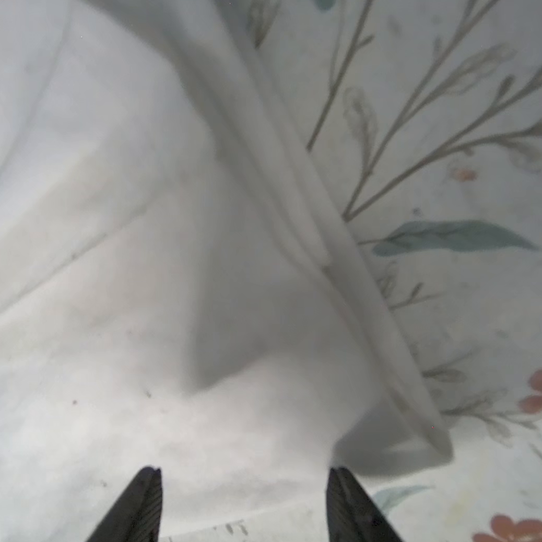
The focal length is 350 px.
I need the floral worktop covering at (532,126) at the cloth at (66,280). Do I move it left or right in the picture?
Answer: left
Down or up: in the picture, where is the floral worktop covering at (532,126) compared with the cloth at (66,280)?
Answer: up
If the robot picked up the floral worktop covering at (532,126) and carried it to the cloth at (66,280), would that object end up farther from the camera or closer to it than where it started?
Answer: farther
